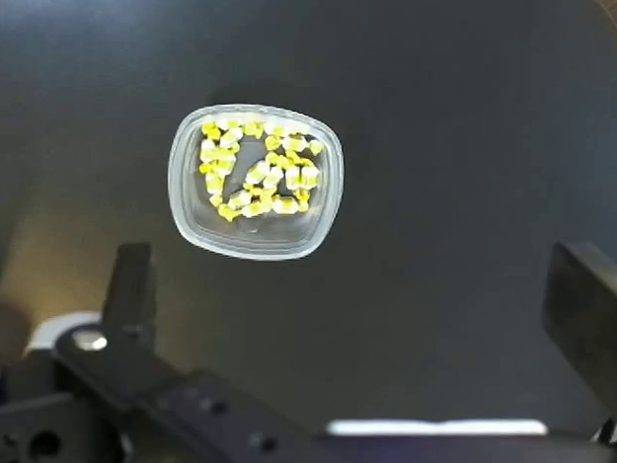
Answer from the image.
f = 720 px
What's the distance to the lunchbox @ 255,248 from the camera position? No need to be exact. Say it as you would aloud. seventy-nine centimetres
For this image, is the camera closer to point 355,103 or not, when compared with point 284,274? yes
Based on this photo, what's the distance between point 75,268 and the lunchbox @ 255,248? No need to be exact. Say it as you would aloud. twenty-three centimetres
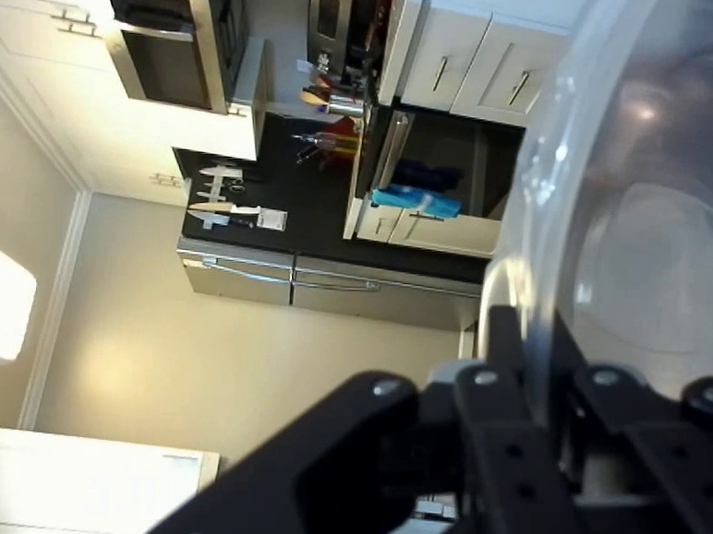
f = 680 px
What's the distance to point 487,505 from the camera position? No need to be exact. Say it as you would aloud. nine centimetres
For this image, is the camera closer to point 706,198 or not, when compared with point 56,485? yes
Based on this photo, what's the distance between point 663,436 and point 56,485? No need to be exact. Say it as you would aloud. three hundred forty-four centimetres
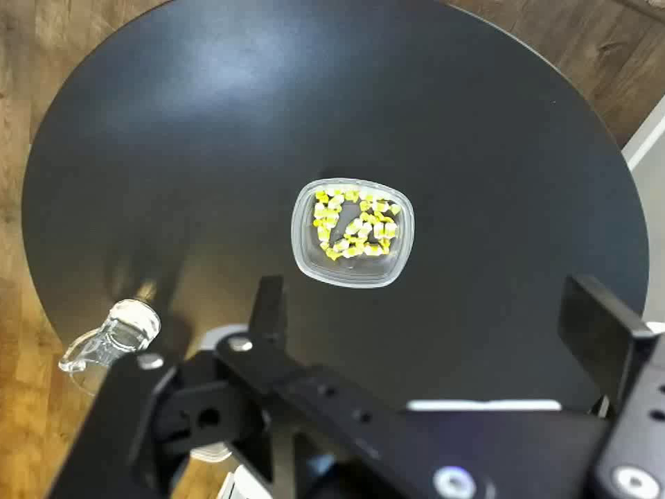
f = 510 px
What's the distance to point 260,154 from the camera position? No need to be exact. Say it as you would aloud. seventy-four centimetres
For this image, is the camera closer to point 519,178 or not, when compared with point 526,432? no
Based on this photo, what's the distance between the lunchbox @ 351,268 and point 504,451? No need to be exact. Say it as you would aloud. seventy-two centimetres
